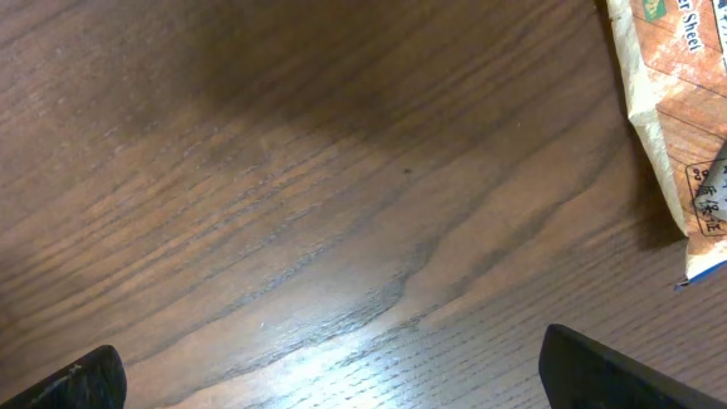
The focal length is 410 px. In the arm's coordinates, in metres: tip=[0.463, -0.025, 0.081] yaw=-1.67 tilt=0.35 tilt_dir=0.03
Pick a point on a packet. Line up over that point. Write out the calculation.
Packet: at (669, 32)
Going straight down, the gripper lands at: (330, 287)
Gap right in the image ≈ 0.121 m
Gap up in the image ≈ 0.099 m
Image right, in the arm's axes = (cos(yaw), sin(yaw)) = (cos(-1.67), sin(-1.67)) = (-0.099, -0.995)
Image up, in the arm's axes = (-sin(yaw), cos(yaw)) = (0.995, -0.099)
Move = gap right × image right + gap up × image up = 0.121 × (-0.099, -0.995) + 0.099 × (0.995, -0.099) = (0.087, -0.130) m
New position = tip + move = (0.463, -0.025) + (0.087, -0.130) = (0.550, -0.155) m
Distance to move = √(0.087² + (-0.130)²) = 0.156 m
Lined up before moving (within 0.02 m)? 0.156 ≥ 0.02, so no
